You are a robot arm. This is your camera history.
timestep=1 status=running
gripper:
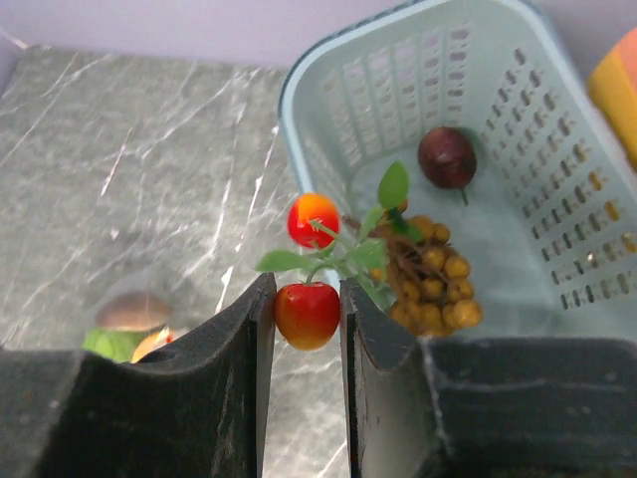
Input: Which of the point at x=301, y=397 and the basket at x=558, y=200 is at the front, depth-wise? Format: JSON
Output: {"estimate": "basket at x=558, y=200"}
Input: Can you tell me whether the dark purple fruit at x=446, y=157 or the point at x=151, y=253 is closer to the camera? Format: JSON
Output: {"estimate": "dark purple fruit at x=446, y=157"}
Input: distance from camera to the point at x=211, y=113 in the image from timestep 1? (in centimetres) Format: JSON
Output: {"estimate_cm": 52.6}
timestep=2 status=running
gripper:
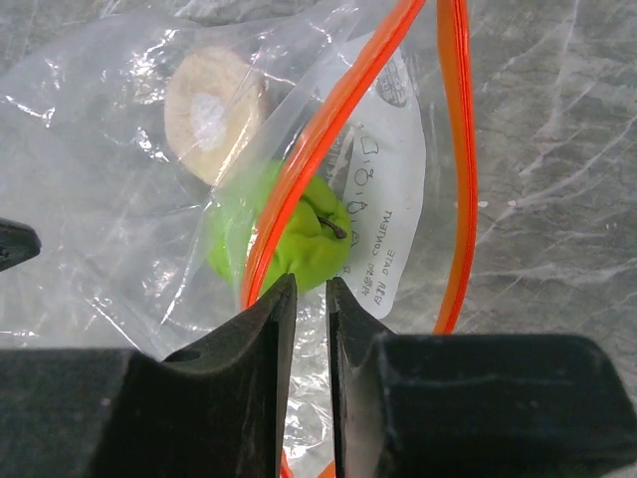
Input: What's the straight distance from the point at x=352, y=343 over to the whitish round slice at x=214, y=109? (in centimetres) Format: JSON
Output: {"estimate_cm": 17.5}
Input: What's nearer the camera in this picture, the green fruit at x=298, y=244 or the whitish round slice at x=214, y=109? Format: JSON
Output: {"estimate": "green fruit"}
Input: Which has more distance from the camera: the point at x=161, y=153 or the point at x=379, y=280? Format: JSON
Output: {"estimate": "point at x=161, y=153"}
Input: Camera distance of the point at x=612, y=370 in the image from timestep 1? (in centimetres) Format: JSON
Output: {"estimate_cm": 3.3}
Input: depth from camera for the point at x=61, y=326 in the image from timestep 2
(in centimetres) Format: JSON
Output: {"estimate_cm": 30.6}
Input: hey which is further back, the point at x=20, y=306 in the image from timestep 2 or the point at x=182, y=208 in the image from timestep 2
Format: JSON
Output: {"estimate": "point at x=20, y=306 in the image from timestep 2"}
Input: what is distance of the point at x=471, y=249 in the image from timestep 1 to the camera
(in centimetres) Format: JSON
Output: {"estimate_cm": 39.5}
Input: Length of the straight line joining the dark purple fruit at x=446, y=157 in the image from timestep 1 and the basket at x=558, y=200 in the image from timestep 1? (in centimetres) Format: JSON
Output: {"estimate_cm": 10.6}
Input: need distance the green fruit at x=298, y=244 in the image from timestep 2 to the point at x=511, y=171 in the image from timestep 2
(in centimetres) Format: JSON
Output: {"estimate_cm": 10.9}
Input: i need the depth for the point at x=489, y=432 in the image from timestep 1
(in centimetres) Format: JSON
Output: {"estimate_cm": 3.0}
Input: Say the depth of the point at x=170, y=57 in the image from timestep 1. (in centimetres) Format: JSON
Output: {"estimate_cm": 57.3}
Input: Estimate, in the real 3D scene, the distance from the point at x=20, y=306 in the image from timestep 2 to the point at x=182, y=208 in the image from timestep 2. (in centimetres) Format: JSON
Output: {"estimate_cm": 19.0}
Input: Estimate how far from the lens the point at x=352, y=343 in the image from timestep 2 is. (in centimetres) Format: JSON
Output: {"estimate_cm": 8.1}
